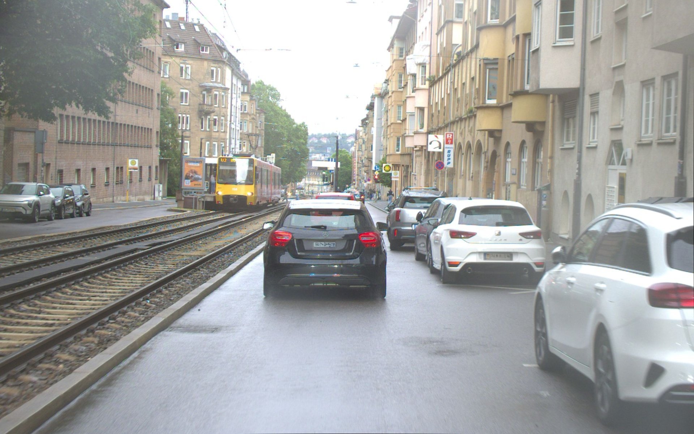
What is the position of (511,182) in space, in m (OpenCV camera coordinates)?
(6.63, -1.20, 49.18)

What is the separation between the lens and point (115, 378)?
32.8 feet

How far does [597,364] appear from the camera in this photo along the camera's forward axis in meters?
8.67

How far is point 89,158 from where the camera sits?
7890 centimetres

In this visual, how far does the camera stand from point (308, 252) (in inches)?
663

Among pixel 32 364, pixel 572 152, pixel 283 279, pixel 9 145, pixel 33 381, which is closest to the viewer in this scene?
pixel 33 381

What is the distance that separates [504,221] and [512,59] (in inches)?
1155

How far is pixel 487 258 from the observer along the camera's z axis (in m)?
20.5

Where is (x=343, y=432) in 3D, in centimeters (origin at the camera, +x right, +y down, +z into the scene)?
(-1, 144, 816)

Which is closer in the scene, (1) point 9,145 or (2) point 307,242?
(2) point 307,242

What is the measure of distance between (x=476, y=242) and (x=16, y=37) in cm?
2296

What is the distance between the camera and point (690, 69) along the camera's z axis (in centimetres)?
2357

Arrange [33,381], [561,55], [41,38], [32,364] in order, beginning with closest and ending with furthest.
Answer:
[33,381]
[32,364]
[561,55]
[41,38]

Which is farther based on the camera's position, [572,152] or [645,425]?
[572,152]

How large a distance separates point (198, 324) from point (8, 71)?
32712mm

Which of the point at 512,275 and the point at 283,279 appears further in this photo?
the point at 512,275

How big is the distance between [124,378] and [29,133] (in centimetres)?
5658

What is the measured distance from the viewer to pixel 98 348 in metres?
12.3

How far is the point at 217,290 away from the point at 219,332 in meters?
4.29

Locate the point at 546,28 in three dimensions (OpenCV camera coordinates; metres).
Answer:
(5.73, -5.21, 35.22)

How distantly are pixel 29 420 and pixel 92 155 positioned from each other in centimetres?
7365

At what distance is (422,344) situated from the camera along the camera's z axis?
508 inches

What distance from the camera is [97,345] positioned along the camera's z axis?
1254cm
